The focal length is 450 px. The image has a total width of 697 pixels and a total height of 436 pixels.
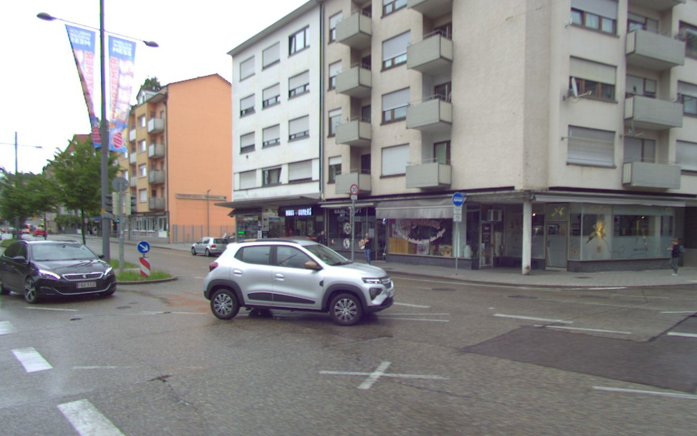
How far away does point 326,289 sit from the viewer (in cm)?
793

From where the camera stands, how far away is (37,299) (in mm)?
11015

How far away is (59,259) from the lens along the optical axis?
1281 centimetres

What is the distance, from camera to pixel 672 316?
884 cm

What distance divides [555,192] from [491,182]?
8.85ft

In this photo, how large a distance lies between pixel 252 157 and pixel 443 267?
20.5 metres

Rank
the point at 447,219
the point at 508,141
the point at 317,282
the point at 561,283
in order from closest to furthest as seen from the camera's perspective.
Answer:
1. the point at 317,282
2. the point at 561,283
3. the point at 508,141
4. the point at 447,219

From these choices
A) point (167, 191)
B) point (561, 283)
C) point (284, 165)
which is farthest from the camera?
point (167, 191)

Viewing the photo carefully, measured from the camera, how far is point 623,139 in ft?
66.2

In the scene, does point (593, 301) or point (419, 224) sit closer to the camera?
point (593, 301)

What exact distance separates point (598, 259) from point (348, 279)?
55.6 feet

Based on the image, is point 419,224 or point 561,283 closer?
point 561,283

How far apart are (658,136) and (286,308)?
22.0 meters

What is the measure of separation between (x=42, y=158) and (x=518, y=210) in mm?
24649

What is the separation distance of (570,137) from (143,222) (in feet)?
177

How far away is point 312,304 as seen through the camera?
316 inches

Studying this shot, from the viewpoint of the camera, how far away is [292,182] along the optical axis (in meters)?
32.7

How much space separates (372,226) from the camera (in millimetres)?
32234

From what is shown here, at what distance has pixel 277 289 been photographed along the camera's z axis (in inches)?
323

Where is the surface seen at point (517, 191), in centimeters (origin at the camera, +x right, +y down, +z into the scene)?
(697, -106, 1847)

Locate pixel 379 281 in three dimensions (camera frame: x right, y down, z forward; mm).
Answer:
(583, 1141, 8355)

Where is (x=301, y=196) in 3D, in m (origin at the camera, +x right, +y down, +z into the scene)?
(-3.22, -1.43, 31.53)
